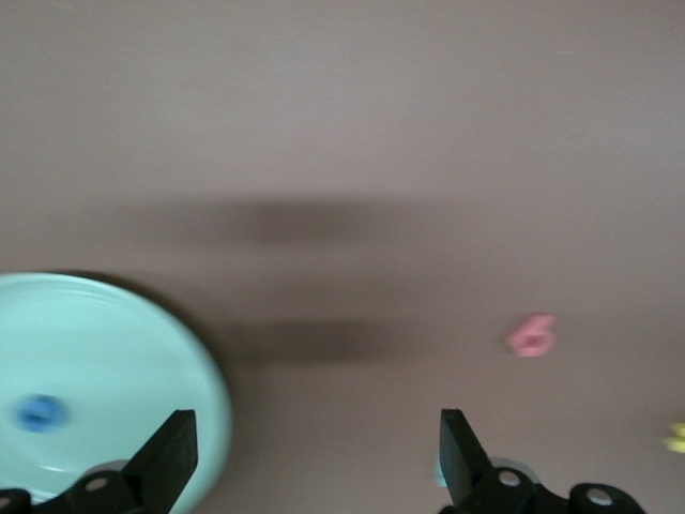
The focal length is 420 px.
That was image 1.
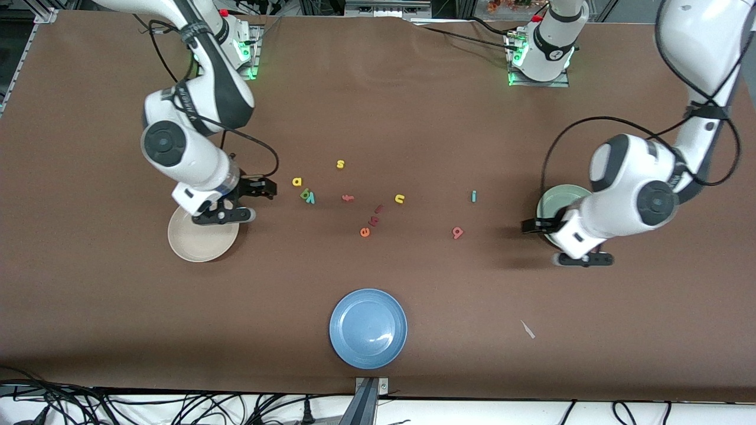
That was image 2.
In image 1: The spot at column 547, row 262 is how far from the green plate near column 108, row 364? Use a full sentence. distance from the green plate near column 108, row 364 to the spot at column 547, row 262 is roughly 0.315 metres
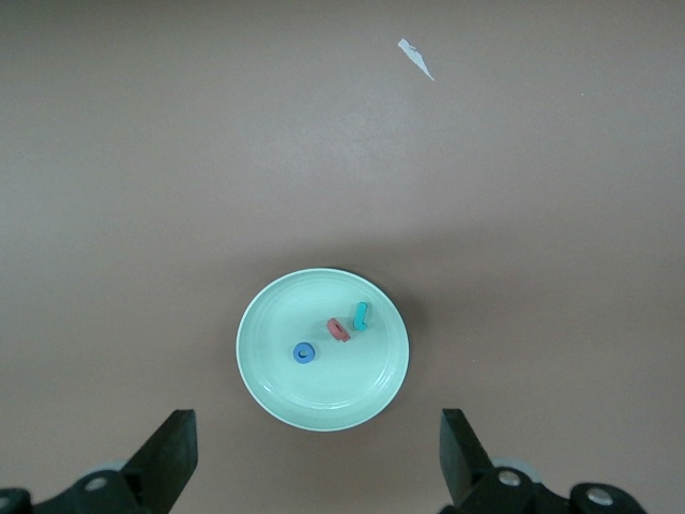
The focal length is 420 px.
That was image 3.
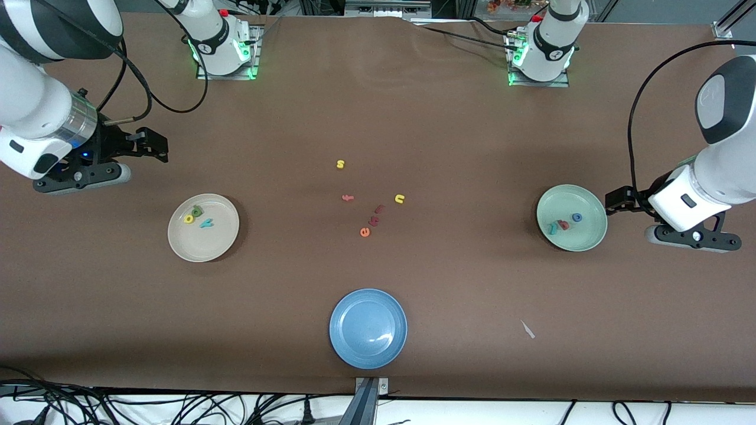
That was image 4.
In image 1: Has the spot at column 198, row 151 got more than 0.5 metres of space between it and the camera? No
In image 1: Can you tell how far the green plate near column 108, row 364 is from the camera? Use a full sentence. In camera coordinates, the green plate near column 108, row 364 has a depth of 0.276 metres.
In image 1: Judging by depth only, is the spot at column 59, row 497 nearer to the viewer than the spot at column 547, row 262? Yes
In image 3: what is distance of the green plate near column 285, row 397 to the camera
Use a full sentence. The distance from the camera to the green plate near column 285, row 397 is 0.501 metres.
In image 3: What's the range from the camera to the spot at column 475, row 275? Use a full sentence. The distance from the camera to the spot at column 475, row 275 is 0.479 metres.
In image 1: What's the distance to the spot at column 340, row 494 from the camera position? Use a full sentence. The photo places the spot at column 340, row 494 at a depth of 0.332 metres.
